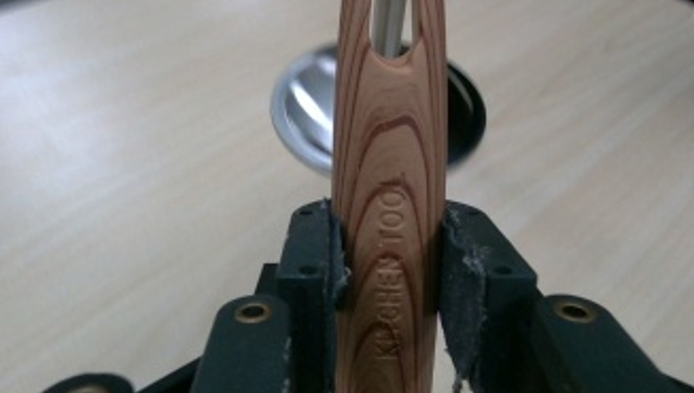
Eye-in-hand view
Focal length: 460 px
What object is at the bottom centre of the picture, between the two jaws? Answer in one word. Handle
So how far away from us is the striped handle @ (x=391, y=143) in this picture? Report lengths in inches. 3.6 in
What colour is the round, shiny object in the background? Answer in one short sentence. It is silver.
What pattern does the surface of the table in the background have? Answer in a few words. Light wood grain
